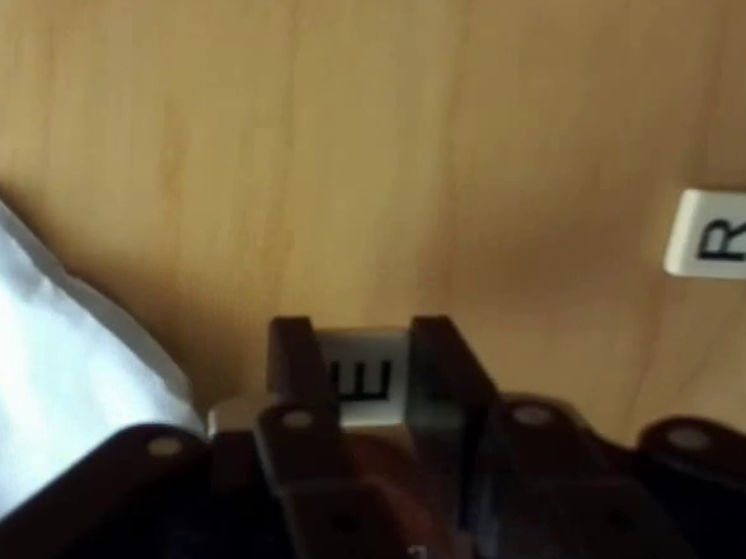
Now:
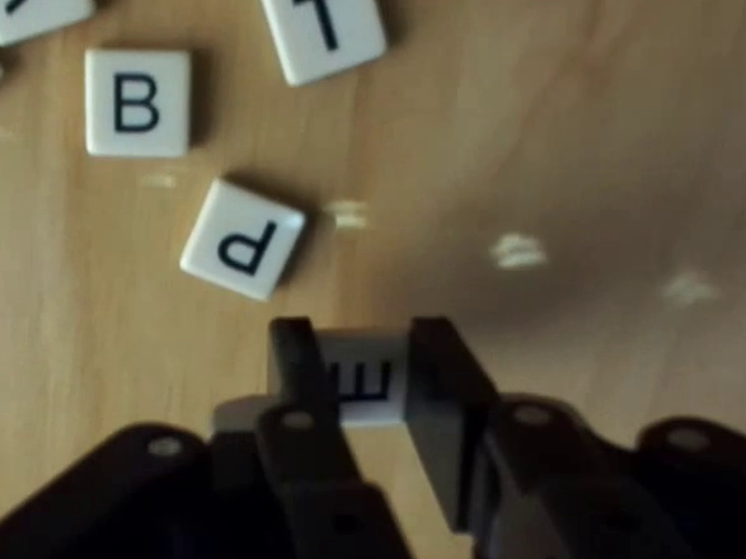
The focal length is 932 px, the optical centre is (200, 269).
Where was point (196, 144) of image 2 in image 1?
out of view
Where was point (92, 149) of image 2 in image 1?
out of view
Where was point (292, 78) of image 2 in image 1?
out of view
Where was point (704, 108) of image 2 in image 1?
out of view
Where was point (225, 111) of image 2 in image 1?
out of view
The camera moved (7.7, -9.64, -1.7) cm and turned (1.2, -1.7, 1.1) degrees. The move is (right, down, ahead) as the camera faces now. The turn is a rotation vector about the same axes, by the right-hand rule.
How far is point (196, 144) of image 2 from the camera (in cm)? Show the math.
Match in image 1: out of view, so can't triangulate
Depth by eye ≈ 17.4 cm
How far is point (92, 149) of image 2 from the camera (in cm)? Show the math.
Match in image 1: out of view, so can't triangulate
Depth by eye ≈ 17.0 cm
